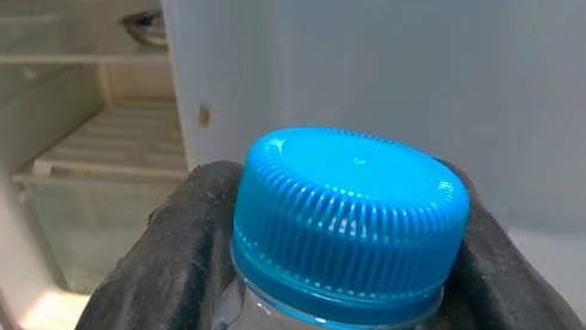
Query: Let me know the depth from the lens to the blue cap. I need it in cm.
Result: 5.9
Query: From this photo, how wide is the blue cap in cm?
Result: 3.1
